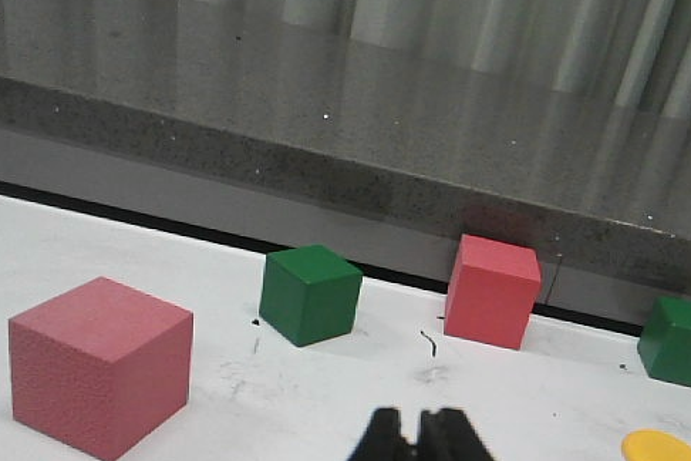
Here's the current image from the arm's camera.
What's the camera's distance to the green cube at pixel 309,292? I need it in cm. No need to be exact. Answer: 45
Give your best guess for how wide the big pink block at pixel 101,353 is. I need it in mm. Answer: 93
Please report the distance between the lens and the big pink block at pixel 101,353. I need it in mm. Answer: 316
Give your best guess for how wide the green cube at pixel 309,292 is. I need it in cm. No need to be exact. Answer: 6
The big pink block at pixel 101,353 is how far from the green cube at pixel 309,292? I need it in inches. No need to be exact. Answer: 6
